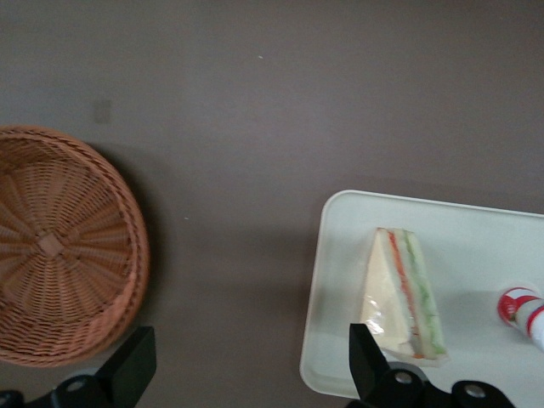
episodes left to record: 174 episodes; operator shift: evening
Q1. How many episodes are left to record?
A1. There are 174 episodes left to record.

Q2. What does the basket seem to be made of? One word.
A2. Wicker

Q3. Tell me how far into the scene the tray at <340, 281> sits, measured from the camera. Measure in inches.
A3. 16.4 in.

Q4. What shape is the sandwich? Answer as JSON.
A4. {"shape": "triangular wedge"}

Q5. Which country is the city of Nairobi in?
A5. Nairobi is in Kenya.

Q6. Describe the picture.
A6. A round brown basket and a white tray holding a wedge-shaped sandwich and a red and white object sit on a grey surface, with black gripper fingers at the bottom edge.

